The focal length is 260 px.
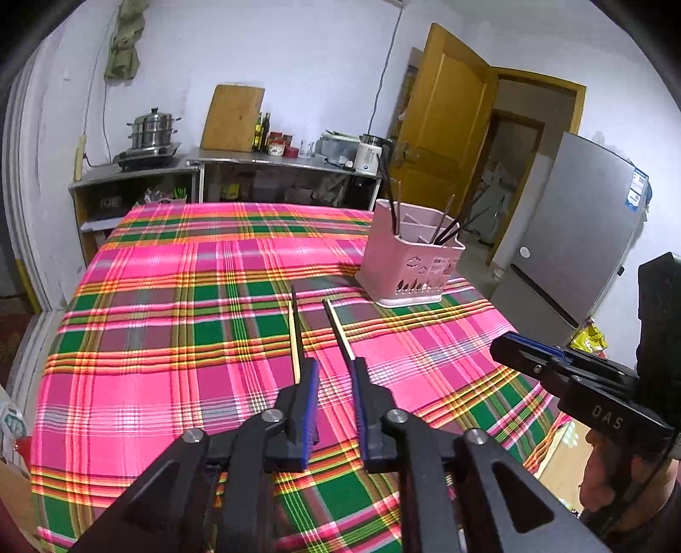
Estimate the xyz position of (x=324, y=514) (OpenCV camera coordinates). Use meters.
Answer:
(-0.011, 0.172, 0.155)

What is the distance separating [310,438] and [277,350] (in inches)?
8.63

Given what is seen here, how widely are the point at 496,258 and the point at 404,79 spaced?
2.347 metres

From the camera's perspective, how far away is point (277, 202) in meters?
1.609

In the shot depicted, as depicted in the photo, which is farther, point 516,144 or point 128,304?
point 516,144

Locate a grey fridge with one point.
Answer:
(570, 238)

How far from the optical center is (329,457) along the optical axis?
0.200 metres

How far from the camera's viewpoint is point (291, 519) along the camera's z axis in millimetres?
146

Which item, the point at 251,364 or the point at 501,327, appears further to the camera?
the point at 501,327

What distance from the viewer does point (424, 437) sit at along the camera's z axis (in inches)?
2.58

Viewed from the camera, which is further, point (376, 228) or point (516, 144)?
point (516, 144)

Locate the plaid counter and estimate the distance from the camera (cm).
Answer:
[170, 298], 30.0 cm

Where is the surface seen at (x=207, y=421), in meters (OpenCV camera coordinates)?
(-0.117, 0.111, 0.196)

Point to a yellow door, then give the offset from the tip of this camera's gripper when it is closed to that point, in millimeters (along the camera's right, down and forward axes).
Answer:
(447,128), offset (783, -1243, 1327)

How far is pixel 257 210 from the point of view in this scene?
0.616 m

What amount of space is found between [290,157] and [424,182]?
965 mm

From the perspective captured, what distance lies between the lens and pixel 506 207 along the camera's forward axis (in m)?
3.234

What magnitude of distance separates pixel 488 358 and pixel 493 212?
3.878 m

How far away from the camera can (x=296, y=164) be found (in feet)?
3.982

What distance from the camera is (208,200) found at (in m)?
1.373
